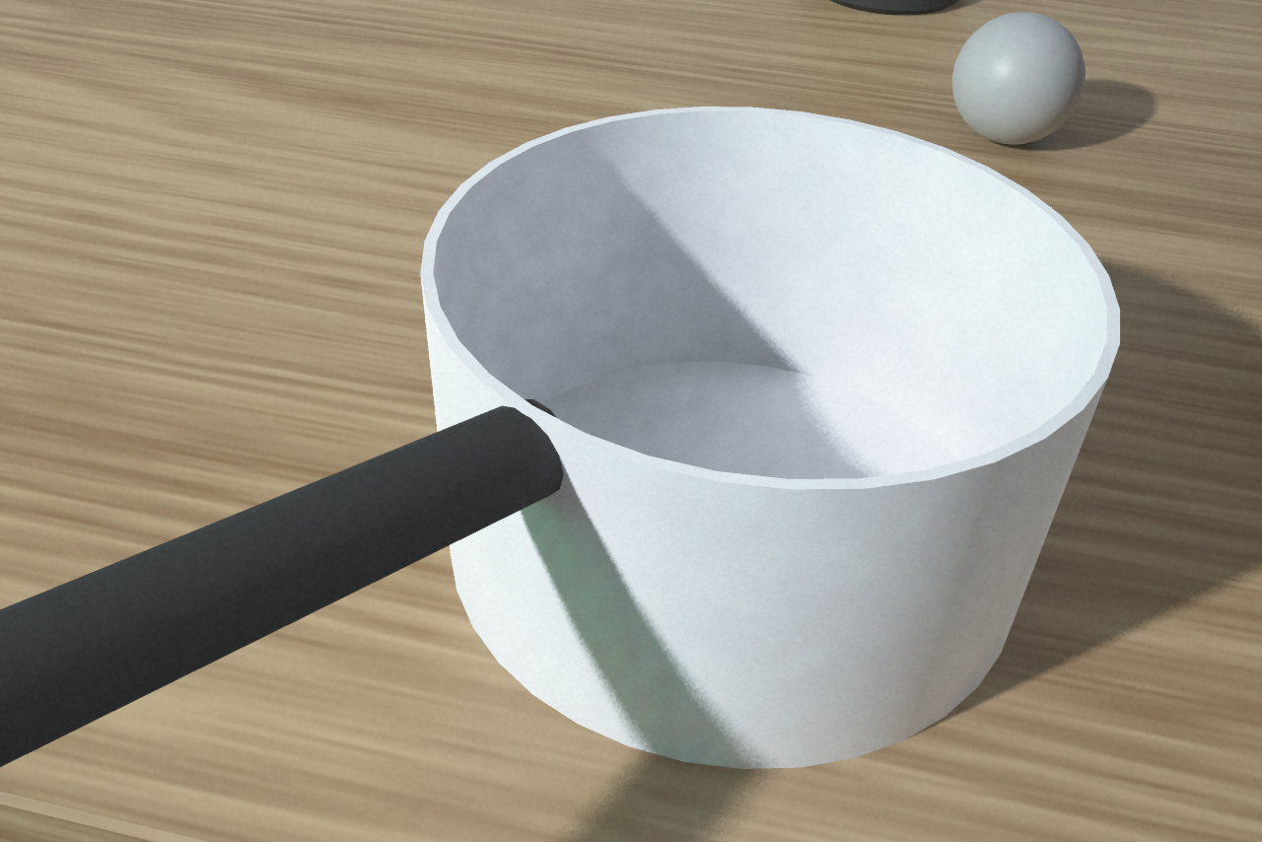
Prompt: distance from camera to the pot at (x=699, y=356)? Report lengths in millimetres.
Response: 433 millimetres

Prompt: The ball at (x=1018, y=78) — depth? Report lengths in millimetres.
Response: 540 millimetres

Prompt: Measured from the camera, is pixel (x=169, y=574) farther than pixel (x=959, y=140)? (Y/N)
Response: N

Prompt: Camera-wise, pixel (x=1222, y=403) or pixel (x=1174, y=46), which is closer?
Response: Pixel (x=1222, y=403)

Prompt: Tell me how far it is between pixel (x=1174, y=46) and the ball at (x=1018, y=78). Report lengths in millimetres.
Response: 192 millimetres

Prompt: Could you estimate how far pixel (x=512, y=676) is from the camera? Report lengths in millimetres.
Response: 331 millimetres

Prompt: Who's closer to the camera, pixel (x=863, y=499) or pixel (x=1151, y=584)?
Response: Pixel (x=863, y=499)

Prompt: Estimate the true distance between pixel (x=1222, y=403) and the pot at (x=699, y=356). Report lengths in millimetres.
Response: 179 millimetres

